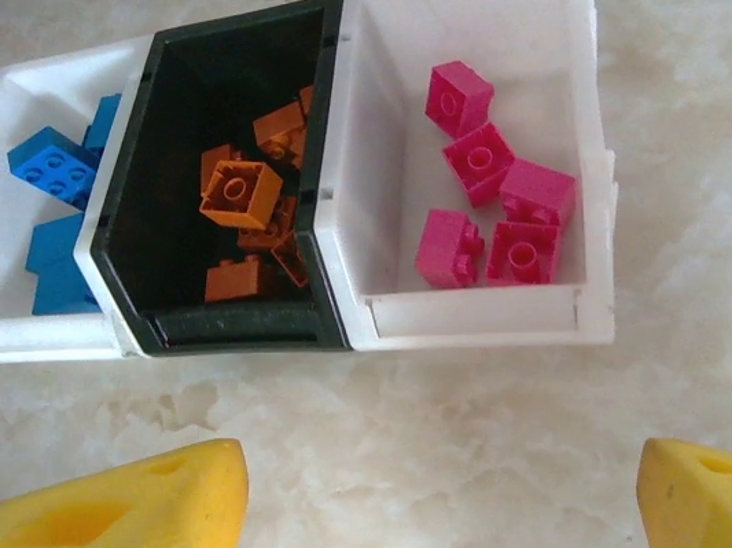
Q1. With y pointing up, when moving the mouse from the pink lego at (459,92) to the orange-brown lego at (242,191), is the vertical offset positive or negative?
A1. negative

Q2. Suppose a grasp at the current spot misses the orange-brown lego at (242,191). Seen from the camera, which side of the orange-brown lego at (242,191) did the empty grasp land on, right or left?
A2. right

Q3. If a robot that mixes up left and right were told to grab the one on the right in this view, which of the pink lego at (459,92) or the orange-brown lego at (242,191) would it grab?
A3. the orange-brown lego

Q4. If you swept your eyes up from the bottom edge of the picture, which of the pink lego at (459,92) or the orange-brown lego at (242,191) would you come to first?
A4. the orange-brown lego

